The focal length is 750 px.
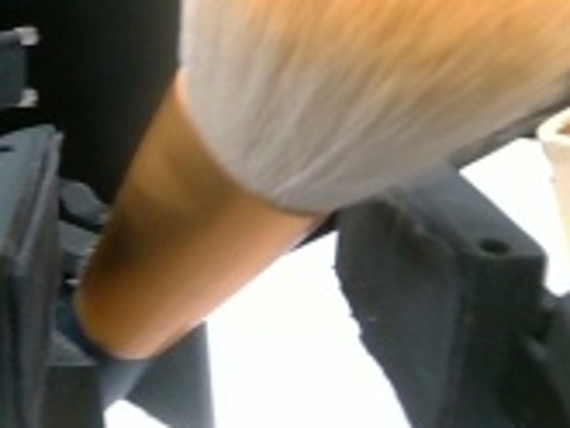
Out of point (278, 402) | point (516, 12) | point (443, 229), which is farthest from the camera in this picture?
point (278, 402)

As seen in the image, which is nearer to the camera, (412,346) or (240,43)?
(240,43)

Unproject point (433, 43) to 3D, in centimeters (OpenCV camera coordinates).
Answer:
(1.0, -1.2, 5.3)

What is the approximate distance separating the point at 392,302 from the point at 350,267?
10 millimetres

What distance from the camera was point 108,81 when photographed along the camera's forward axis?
3.839 feet

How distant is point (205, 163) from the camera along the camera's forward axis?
0.072 meters

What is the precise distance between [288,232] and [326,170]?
14 mm

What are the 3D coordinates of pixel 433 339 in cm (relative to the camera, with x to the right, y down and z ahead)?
(1.4, 1.2, 7.9)

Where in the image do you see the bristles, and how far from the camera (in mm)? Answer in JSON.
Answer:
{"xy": [381, 22], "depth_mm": 53}

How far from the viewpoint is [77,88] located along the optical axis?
3.776 ft

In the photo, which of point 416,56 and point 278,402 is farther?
point 278,402

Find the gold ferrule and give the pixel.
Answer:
[164, 246]

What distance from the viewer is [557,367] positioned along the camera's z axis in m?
0.071

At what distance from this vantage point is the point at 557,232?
0.484m

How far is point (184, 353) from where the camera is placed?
126 millimetres

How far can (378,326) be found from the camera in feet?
0.294

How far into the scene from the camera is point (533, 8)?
0.054 m

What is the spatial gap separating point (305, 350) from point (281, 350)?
0.049 feet
